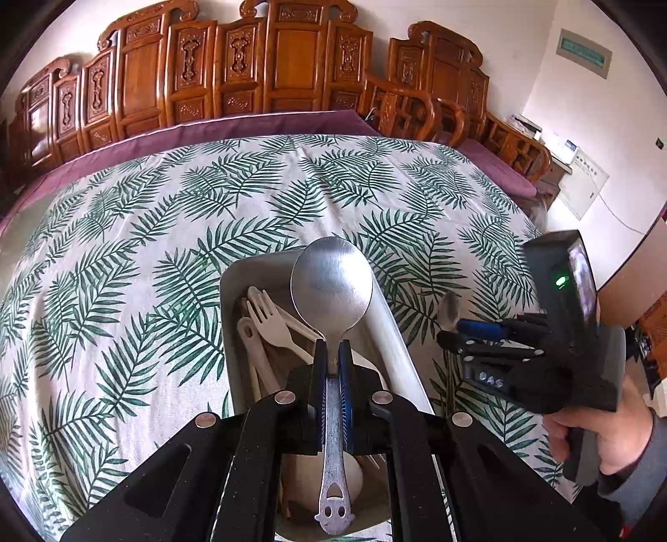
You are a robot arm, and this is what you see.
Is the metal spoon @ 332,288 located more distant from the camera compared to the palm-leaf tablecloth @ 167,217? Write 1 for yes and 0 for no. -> 0
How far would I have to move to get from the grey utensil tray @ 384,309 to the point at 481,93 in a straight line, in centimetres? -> Estimated: 167.7 centimetres.
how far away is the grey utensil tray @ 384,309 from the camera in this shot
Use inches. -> I'd say 7.6 inches.
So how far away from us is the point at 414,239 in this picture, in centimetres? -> About 32.9 centimetres from the camera.
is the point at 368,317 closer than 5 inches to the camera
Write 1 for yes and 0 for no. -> 0
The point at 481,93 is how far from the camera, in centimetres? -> Maybe 102.9 centimetres.
